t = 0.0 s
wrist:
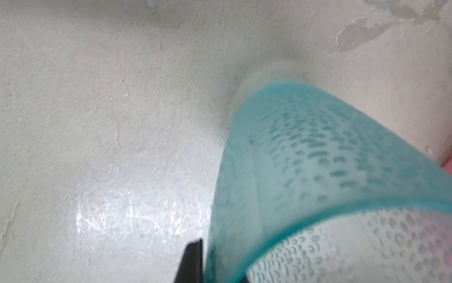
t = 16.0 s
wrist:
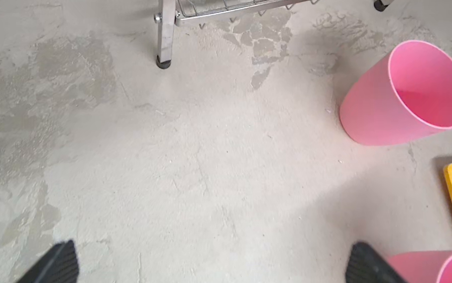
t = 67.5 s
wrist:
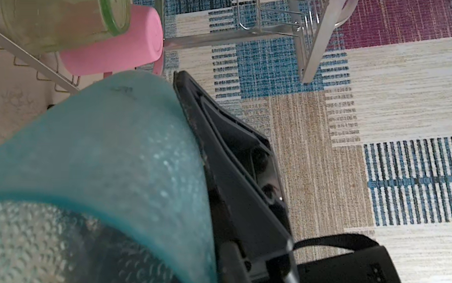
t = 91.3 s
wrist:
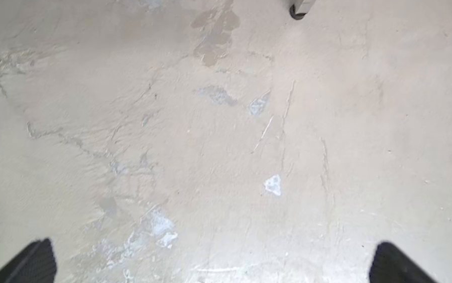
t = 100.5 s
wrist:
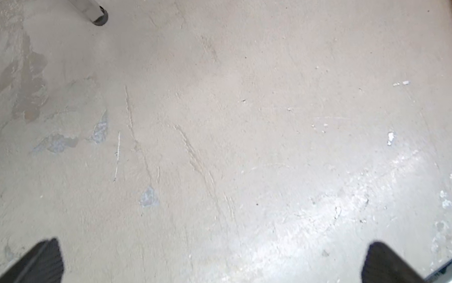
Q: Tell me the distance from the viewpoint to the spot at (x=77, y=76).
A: The camera is 29.7 centimetres from the spot at (x=77, y=76).
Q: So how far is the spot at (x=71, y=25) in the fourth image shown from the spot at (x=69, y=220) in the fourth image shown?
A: Roughly 17.2 centimetres in a straight line.
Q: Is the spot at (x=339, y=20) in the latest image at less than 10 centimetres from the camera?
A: no
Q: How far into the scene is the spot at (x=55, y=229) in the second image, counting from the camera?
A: 30.1 centimetres.
